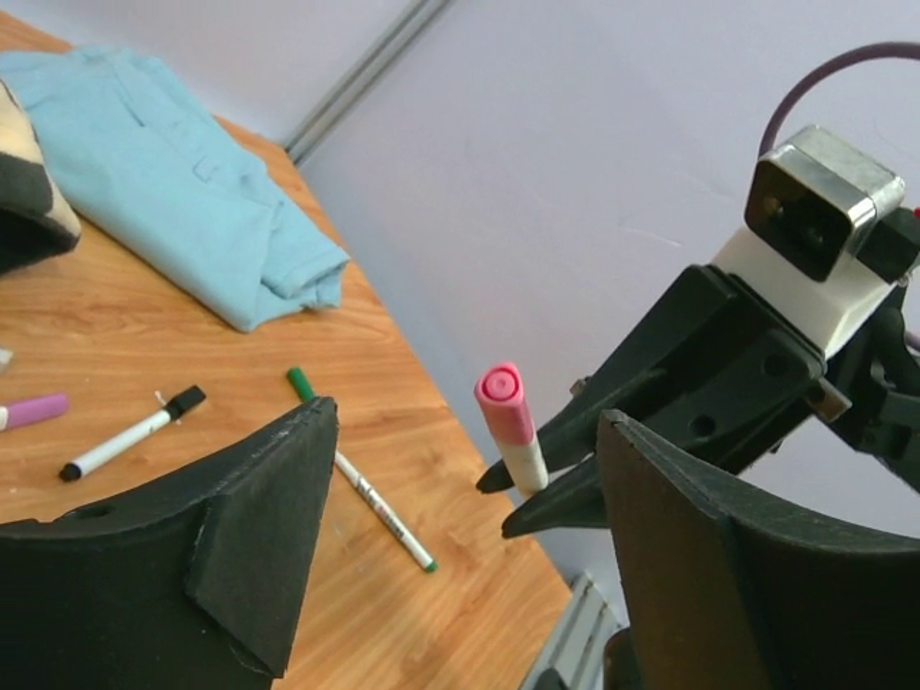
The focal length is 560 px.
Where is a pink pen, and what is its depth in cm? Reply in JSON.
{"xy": [499, 388], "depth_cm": 13.6}
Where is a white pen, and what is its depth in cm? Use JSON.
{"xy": [352, 475], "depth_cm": 44.9}
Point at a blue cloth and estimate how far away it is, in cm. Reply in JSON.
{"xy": [138, 157], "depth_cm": 45.0}
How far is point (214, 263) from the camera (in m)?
0.446
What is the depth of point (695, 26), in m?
0.638
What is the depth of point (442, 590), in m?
0.456
